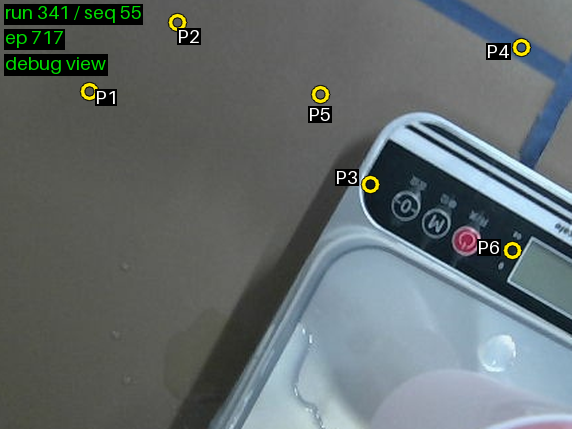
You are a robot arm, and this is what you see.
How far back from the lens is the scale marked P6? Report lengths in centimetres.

25.2cm

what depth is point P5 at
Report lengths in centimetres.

26.5cm

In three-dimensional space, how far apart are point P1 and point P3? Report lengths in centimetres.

12.3cm

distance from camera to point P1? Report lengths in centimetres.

26.4cm

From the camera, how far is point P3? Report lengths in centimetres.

25.1cm

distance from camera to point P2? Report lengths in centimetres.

26.4cm

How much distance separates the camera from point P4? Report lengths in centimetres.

26.5cm

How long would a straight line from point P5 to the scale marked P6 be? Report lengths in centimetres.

10.3cm

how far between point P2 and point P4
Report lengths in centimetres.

14.8cm

